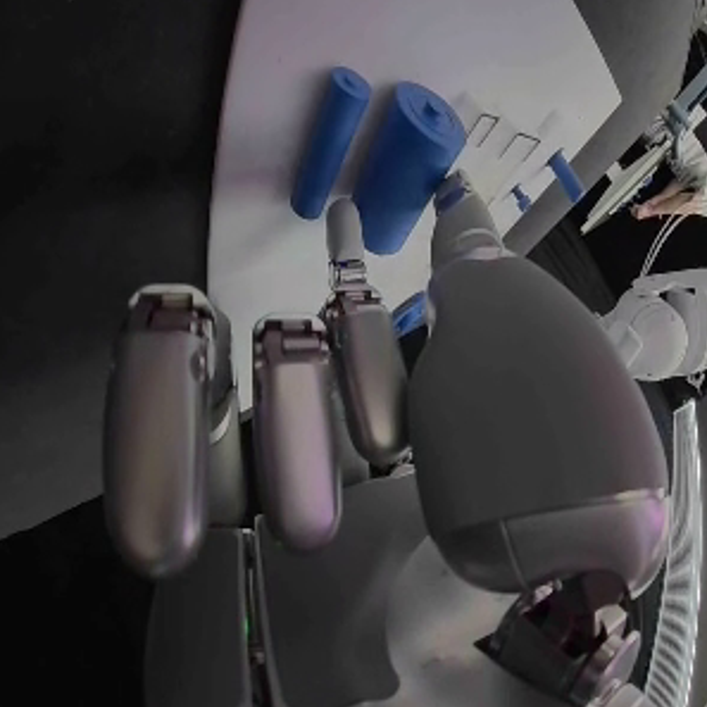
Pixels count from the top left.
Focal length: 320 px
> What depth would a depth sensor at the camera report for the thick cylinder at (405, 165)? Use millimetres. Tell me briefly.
Roughly 109 mm from the viewpoint.
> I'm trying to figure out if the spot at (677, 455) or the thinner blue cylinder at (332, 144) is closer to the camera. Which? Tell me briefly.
The thinner blue cylinder at (332, 144) is closest.
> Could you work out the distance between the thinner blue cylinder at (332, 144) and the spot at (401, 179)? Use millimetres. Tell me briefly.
Best guess: 32 mm.
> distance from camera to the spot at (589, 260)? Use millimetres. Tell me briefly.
Approximately 1870 mm.
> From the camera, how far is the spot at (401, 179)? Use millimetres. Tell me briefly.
Roughly 114 mm.
